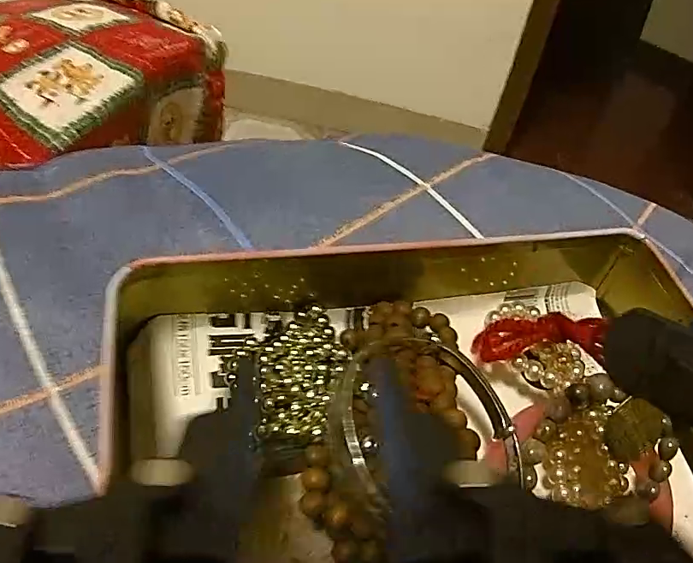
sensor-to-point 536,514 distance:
3 inches
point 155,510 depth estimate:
3 inches
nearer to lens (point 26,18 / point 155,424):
point 155,424
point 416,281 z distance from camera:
7 inches
